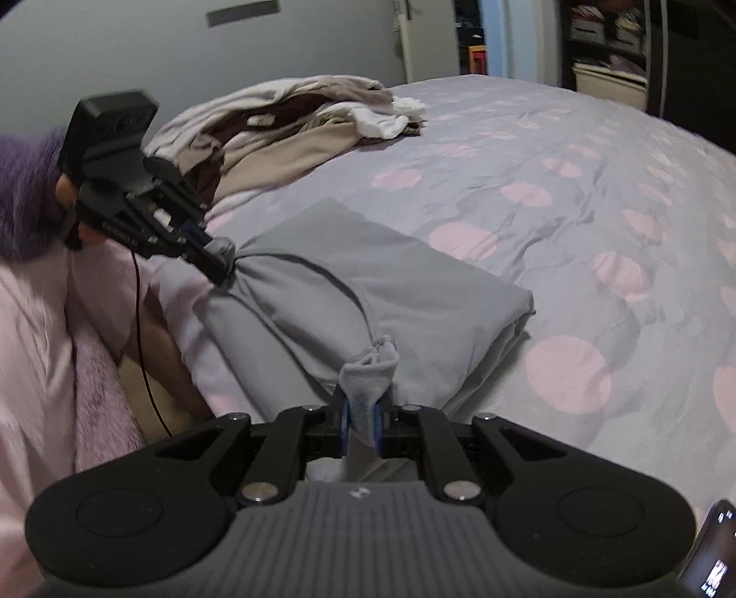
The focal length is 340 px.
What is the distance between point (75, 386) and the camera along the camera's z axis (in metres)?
0.255

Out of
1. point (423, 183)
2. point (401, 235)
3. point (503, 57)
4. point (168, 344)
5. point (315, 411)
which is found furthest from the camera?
point (503, 57)

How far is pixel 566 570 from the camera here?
33 millimetres

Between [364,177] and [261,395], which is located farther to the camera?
[364,177]

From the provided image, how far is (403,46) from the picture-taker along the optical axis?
1.737 m

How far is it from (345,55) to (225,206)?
70.67 inches

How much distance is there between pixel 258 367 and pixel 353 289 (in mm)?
82

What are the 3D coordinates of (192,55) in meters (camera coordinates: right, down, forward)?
(-0.832, -1.244, 1.188)

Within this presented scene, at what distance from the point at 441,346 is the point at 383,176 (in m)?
0.371

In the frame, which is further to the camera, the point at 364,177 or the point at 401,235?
the point at 364,177

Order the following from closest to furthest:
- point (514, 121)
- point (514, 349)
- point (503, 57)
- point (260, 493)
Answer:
point (260, 493) < point (514, 349) < point (514, 121) < point (503, 57)

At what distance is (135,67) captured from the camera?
1.048 metres

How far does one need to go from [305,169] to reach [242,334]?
14.82 inches

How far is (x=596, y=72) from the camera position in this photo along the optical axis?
1537 mm

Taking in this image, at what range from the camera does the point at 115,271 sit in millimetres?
336

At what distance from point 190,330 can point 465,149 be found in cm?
50.6

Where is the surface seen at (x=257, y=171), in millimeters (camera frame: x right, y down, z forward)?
(-169, -224, 509)

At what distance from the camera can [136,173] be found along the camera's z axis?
0.240m

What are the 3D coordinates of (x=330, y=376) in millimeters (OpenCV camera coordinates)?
(-18, 36, 186)

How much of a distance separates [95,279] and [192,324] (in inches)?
6.06

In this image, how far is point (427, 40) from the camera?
181.0 cm

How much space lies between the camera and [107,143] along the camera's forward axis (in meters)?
0.207

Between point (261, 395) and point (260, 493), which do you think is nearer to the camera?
point (260, 493)
